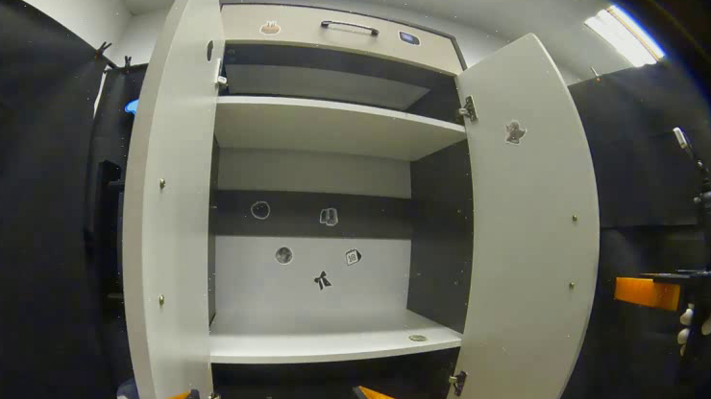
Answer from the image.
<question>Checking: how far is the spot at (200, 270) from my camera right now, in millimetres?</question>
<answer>about 337 mm</answer>
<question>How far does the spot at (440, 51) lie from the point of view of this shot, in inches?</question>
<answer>about 23.1 in</answer>
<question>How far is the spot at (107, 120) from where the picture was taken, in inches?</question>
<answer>about 33.2 in</answer>
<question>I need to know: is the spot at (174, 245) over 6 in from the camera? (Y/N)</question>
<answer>Y</answer>
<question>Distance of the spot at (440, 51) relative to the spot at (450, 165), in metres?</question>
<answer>about 0.291 m</answer>
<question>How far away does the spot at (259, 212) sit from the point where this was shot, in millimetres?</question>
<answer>about 681 mm</answer>
